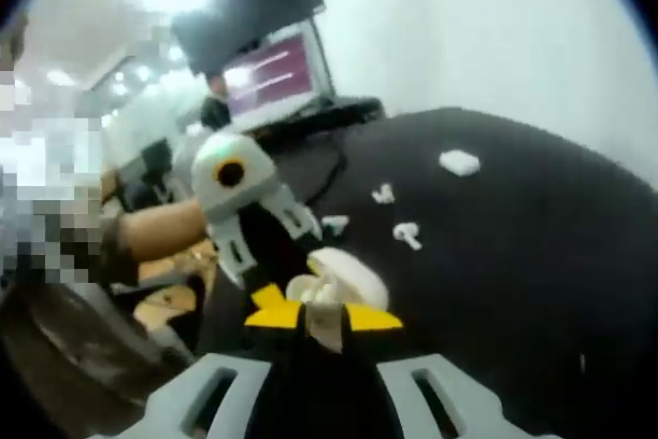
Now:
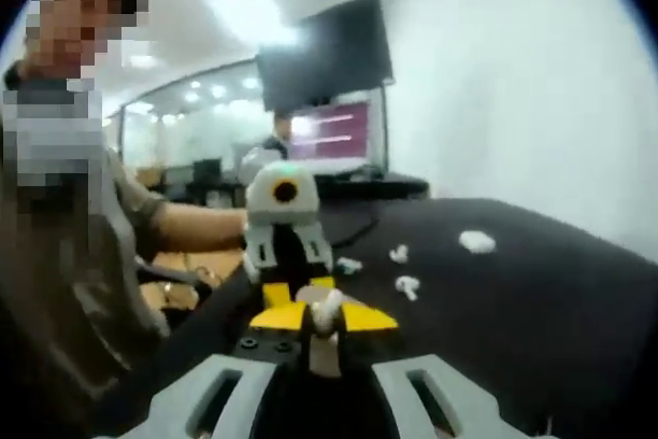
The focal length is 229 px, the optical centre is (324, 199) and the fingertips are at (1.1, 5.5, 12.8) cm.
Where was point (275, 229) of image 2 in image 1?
[240, 217]
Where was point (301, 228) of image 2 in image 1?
[269, 199]
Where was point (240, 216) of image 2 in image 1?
[199, 209]
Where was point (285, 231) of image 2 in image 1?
[253, 212]
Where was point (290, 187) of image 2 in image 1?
[235, 167]
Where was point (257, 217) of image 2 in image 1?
[215, 213]
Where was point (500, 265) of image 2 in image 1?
[493, 185]
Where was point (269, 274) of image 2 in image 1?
[252, 278]
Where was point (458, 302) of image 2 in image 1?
[466, 242]
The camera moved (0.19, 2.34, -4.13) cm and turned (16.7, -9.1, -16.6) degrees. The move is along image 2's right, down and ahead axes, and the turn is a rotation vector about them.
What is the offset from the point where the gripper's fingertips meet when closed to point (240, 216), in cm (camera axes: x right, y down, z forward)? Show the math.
Same point in image 1: (199, 209)
Lens distortion: too large to triangulate
Estimated depth ≈ 34.1 cm
Right of the camera ≈ -13.1 cm
Down from the camera ≈ 2.7 cm
Offset = (right, down, depth) - fingertips = (-13.1, 2.7, 34.1) - (1.1, 5.5, 12.8) = (-14.2, -2.8, 21.3) cm
Between the fingers? no
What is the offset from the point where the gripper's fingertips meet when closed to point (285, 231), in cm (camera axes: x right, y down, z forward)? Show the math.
Same point in image 1: (253, 212)
Lens distortion: small
With the camera's turn undone = (253, 212) rotated by (-16.7, 9.1, 16.6) degrees = (278, 263)
Disparity in y = 263 - 231 = 32 px
Pixels from centre = 263 - 199 = 64 px
Depth = (focal length × move down - pixels from centre × move ahead) / disparity = (229 × 2.34 - 64 × (-4.13)) / 32 = (535.86 - (-264.32)) / 32 = 800.18 / 32 = 25.0 cm
Right of the camera = (x - centre x) × depth / focal length = (285 - 324) × 25.0 / 229 = -4.3 cm
Down from the camera = (y - centre y) × depth / focal length = (231 - 199) × 25.0 / 229 = 3.5 cm
Offset = (right, down, depth) - fingertips = (-4.3, 3.5, 25.0) - (1.1, 5.5, 12.8) = (-5.4, -2.0, 12.2) cm
Between the fingers? no
